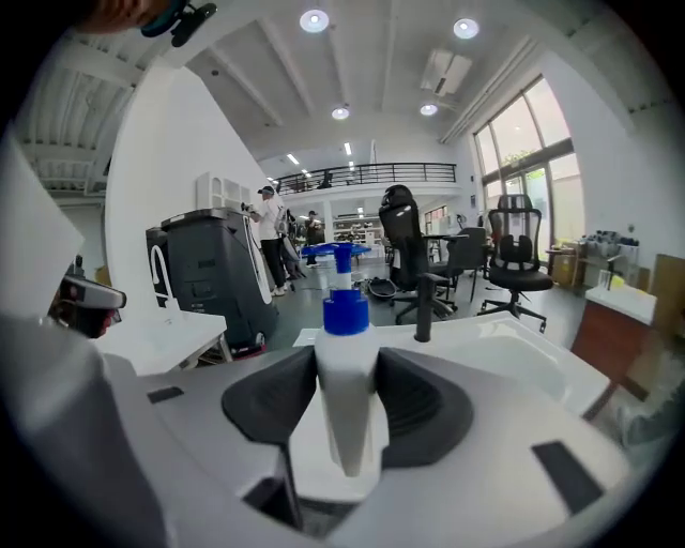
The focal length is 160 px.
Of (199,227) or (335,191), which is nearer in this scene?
(199,227)

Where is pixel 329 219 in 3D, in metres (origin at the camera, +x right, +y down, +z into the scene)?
(-0.719, -1.854, 5.954)

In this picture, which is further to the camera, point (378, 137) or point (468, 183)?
point (378, 137)

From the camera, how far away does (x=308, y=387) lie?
0.084 metres

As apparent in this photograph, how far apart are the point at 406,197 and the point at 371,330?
3.819ft

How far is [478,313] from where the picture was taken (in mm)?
1237

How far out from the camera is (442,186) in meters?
5.095

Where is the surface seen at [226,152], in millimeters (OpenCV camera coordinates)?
(-2150, -2054, 2070)

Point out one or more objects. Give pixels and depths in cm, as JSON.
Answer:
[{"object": "white pump bottle", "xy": [344, 375], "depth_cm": 8.4}, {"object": "black faucet", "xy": [422, 306], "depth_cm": 36.7}]

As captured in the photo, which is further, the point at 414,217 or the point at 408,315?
the point at 408,315

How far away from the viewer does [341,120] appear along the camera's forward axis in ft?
16.283

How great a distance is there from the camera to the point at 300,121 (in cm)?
481.3

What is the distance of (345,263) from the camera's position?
0.306 feet

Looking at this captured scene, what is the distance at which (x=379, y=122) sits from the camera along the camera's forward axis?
16.205 ft

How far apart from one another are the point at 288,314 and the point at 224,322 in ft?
3.934

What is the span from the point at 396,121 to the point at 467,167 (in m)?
3.195

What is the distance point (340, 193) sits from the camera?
5.779 m

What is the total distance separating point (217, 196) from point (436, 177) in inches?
261.28
